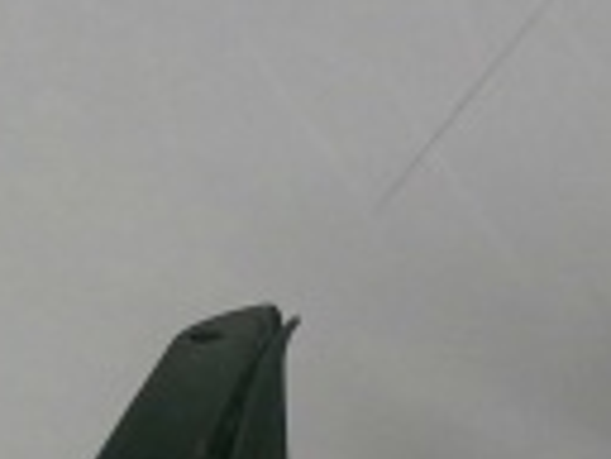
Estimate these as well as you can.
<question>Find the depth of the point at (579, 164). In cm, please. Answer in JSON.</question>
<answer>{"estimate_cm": 17.0}</answer>
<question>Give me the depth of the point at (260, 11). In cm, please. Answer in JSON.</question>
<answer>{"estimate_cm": 21.3}</answer>
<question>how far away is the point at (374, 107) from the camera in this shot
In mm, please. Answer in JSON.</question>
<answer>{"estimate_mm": 190}</answer>
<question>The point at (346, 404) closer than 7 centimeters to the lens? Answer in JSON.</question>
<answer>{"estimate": false}</answer>
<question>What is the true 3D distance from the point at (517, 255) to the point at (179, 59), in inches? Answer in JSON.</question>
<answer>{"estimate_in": 3.3}</answer>
